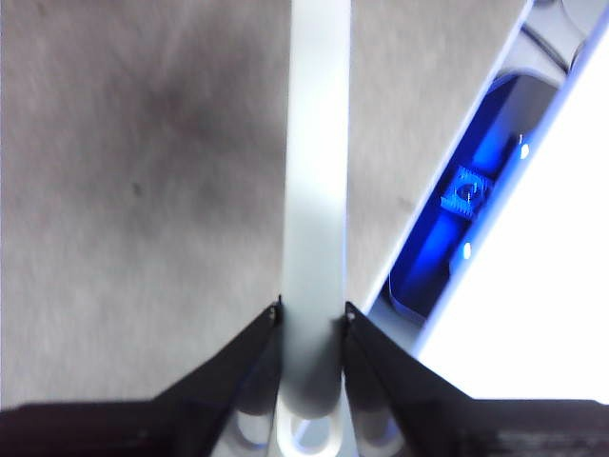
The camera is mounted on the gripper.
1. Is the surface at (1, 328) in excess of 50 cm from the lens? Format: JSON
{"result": false}
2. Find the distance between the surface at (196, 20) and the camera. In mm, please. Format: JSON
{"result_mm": 250}
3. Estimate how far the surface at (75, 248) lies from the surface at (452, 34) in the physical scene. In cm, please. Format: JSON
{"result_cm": 25.3}
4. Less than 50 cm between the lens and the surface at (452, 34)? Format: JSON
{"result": true}
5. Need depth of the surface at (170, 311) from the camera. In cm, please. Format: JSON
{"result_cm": 26.5}
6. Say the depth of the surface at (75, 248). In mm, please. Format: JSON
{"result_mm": 268}
